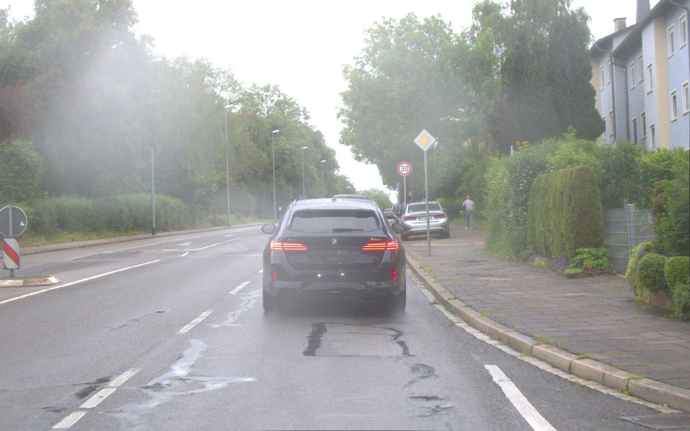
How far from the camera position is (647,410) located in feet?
29.5

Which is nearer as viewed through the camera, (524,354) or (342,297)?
(524,354)

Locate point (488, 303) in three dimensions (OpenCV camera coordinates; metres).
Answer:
(1.92, 1.21, 16.25)

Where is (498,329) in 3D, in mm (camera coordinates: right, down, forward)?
(1717, 1290, 13560)

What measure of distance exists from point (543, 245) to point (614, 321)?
39.4 feet

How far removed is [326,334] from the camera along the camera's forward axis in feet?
49.2

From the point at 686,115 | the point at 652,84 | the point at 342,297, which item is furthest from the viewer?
the point at 652,84

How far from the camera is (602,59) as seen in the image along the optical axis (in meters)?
66.3

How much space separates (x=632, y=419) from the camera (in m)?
8.57

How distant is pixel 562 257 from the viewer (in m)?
23.6

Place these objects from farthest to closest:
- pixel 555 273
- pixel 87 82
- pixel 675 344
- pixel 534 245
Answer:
pixel 87 82 > pixel 534 245 > pixel 555 273 > pixel 675 344

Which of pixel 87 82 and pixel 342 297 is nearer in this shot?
pixel 342 297

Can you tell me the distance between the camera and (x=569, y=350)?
1146 centimetres

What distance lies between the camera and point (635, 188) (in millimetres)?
24084

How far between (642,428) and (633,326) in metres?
4.91

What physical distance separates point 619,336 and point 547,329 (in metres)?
0.93

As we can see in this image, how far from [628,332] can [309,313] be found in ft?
13.2

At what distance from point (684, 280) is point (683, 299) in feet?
1.03

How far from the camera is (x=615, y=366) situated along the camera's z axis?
10.4m

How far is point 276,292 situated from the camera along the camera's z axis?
15116 millimetres

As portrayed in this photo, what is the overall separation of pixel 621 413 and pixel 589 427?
74 centimetres

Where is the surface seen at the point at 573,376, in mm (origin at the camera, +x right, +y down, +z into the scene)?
(2040, 1457, 10896)

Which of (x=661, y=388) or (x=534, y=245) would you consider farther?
(x=534, y=245)
